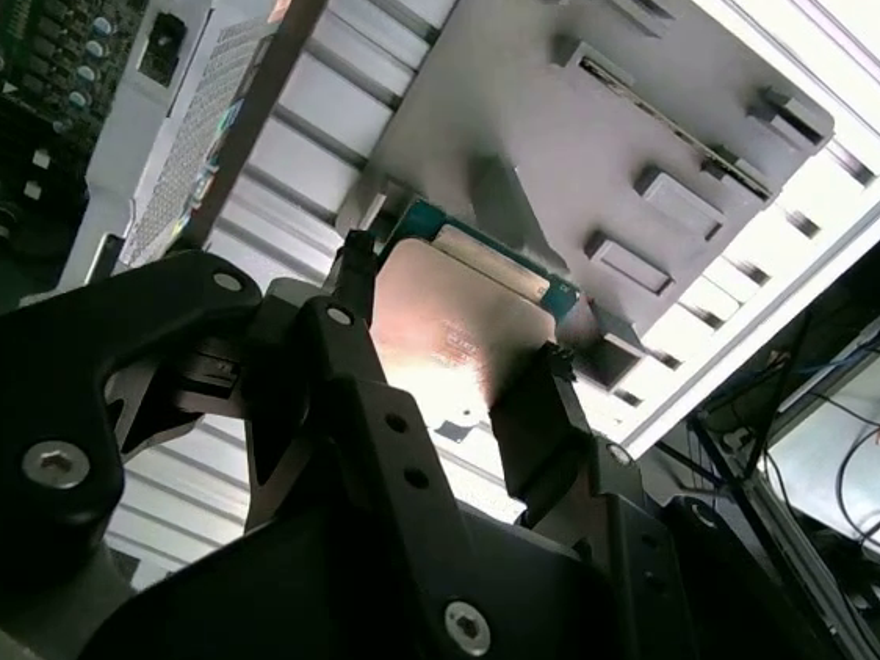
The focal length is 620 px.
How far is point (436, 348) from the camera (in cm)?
14.4
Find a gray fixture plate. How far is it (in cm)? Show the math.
Pixel: (489, 97)
Edge pixels: (424, 62), (734, 237)
Size in the image = √((734 − 424)² + (237 − 62)²) = 356 px
Physical size ≈ 21.7 cm
Depth = focal length × physical size / size in the image = 620 × 21.7 / 356 = 37.8 cm
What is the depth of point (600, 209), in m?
0.376
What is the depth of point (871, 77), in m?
0.339
